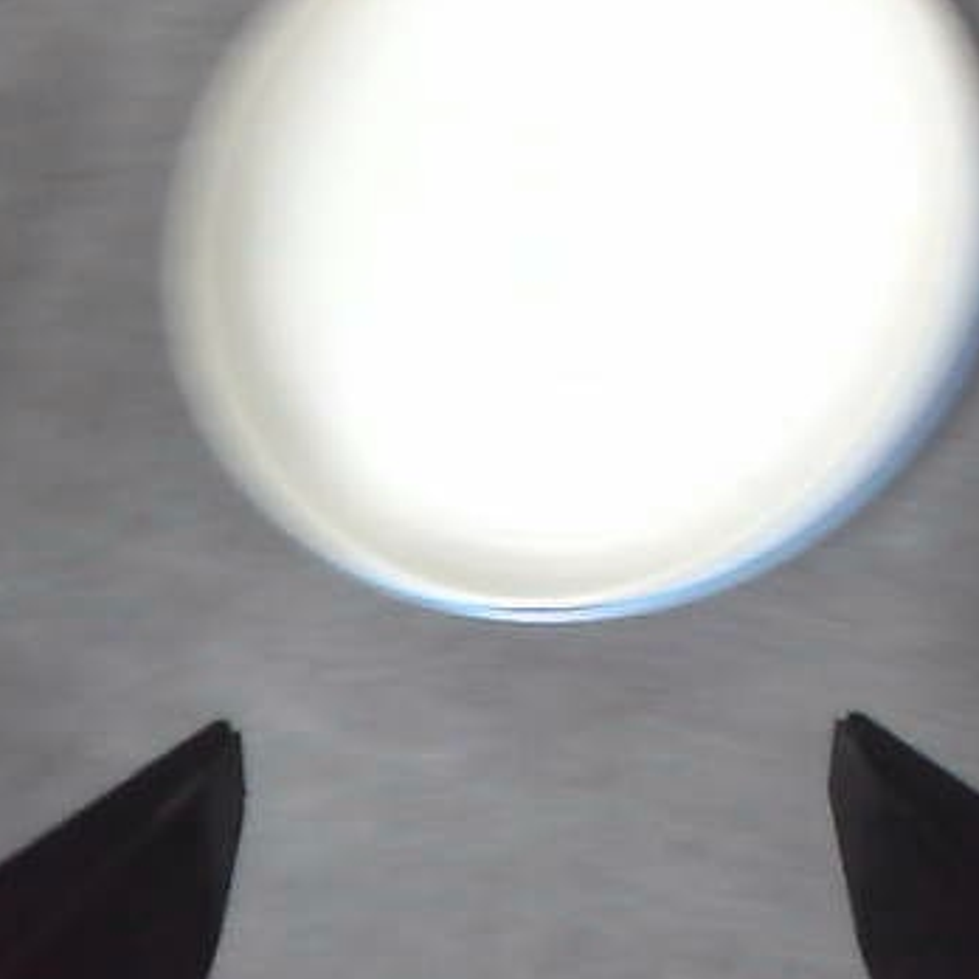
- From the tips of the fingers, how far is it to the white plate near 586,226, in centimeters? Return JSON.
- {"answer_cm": 24}
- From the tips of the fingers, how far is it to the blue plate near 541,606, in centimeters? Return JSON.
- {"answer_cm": 19}
